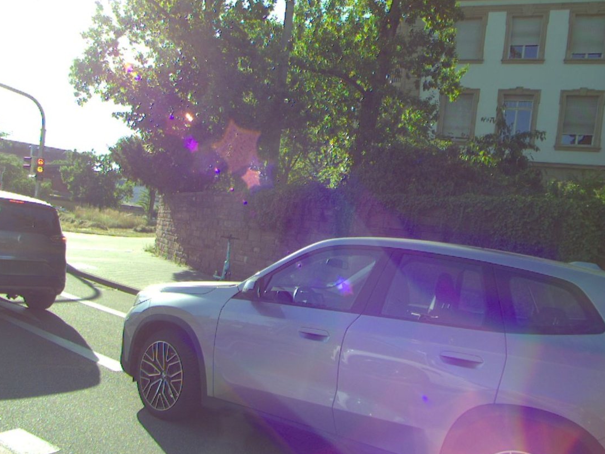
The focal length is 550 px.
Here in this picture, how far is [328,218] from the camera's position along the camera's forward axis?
1261cm

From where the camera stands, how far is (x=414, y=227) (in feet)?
36.5

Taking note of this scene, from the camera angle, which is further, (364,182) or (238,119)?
(238,119)

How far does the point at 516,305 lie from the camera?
3.05 metres

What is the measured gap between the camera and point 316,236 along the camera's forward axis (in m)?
12.8

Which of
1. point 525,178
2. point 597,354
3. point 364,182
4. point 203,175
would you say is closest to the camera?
point 597,354

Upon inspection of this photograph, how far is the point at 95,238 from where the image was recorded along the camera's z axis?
27.5 metres

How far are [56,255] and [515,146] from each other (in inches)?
383

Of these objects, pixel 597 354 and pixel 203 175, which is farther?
pixel 203 175

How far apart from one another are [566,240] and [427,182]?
2.96 metres

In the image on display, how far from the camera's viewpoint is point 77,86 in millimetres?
14866

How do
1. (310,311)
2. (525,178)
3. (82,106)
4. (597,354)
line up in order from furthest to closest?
(82,106), (525,178), (310,311), (597,354)

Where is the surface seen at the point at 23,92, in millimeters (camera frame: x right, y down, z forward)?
(-9844, -4550, 18967)

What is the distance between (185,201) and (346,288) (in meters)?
14.1

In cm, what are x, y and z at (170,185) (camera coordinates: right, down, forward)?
(-480, -145, 1974)

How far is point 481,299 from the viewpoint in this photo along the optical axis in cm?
321

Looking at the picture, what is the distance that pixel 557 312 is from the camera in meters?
3.54

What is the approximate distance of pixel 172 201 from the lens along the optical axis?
66.0 feet

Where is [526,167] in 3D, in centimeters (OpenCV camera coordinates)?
(543, -140, 1379)

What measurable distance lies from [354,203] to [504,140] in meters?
4.01

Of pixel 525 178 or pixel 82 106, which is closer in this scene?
pixel 525 178

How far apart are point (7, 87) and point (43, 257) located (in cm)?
1392

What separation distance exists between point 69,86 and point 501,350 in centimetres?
1462
